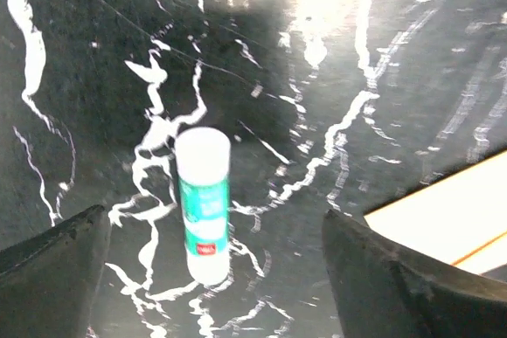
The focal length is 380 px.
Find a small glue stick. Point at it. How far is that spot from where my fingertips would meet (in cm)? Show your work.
Where the fingertips would meet: pixel (213, 214), depth ≈ 14.9 cm
Small glue stick: pixel (202, 143), depth ≈ 14.2 cm
Forward = object depth - fingertip depth = 14.2 - 14.9 = -0.7 cm
Right of the fingertips ≈ -0.4 cm
Down from the fingertips ≈ -2.7 cm
Straight-line distance = √(forward² + right² + down²) = √((-0.7)² + (-0.4)² + (-2.7)²) = 2.8 cm
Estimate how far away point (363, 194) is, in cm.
18.4
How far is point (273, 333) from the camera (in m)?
0.281
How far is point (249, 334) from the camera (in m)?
0.278
